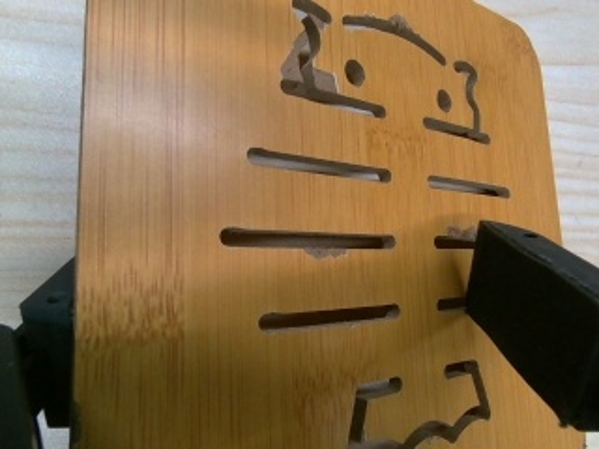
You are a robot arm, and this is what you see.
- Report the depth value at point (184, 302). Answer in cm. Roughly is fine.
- around 6 cm
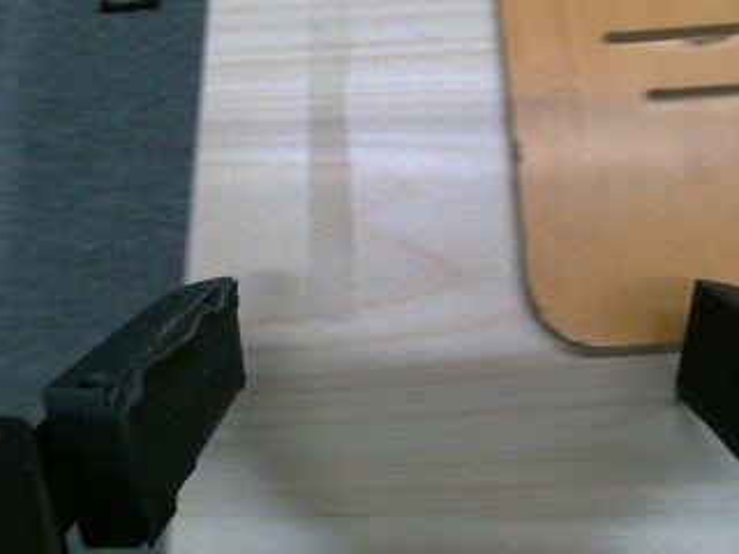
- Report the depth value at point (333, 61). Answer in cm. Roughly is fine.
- around 12 cm
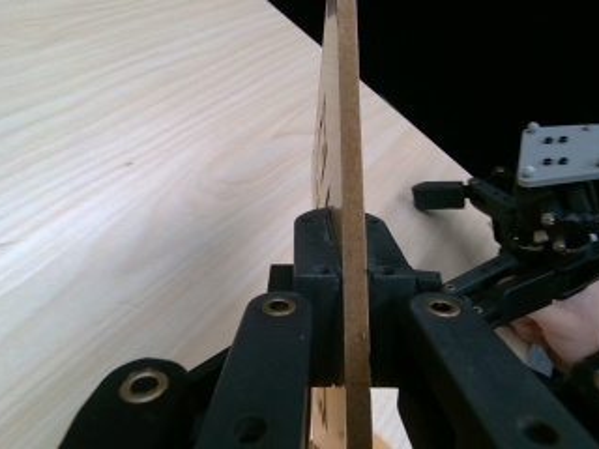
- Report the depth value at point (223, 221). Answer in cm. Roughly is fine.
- around 27 cm
